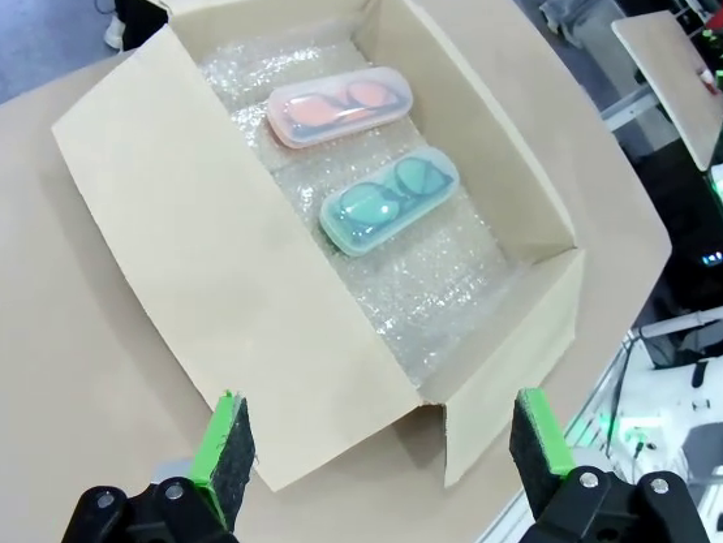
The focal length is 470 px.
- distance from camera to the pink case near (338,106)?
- The pink case near (338,106) sits about 0.444 meters away.
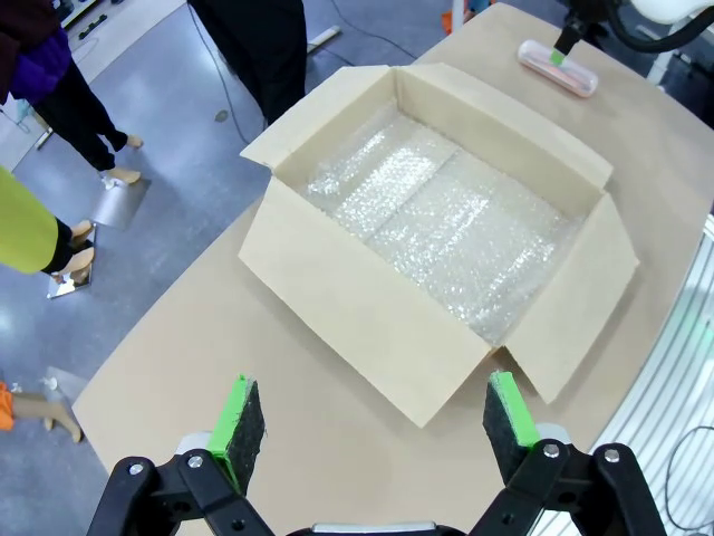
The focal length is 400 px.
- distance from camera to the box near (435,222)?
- The box near (435,222) sits about 0.550 meters away.
